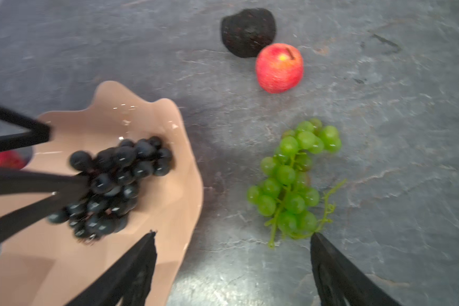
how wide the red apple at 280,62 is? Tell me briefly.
Around 0.055 m, I'd say.
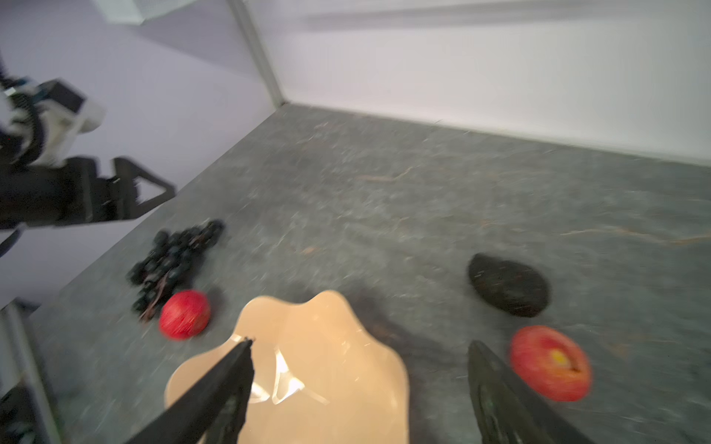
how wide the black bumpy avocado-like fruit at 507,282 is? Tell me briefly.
Around 0.051 m, I'd say.
